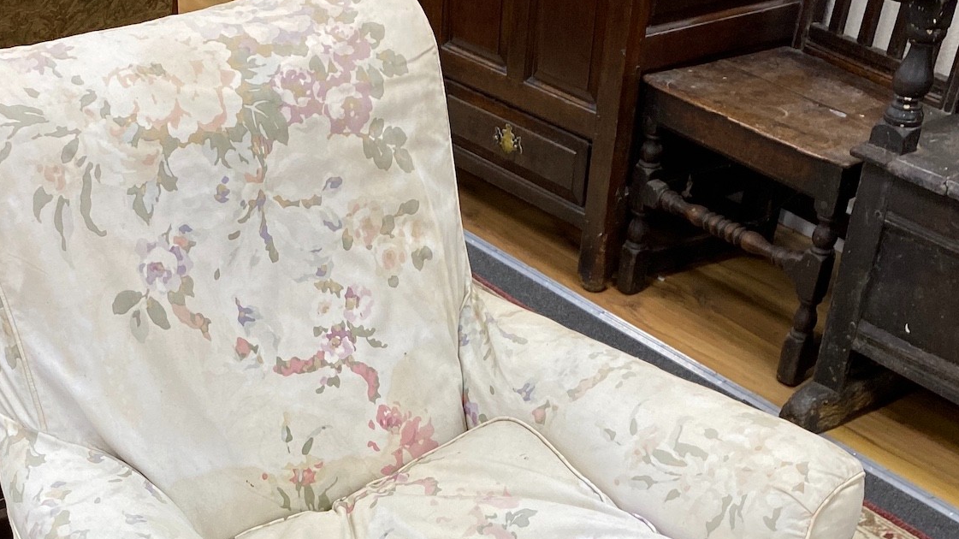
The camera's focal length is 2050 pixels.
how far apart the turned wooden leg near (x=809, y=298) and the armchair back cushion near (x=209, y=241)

1.30 m

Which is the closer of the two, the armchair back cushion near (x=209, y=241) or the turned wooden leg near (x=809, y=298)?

The armchair back cushion

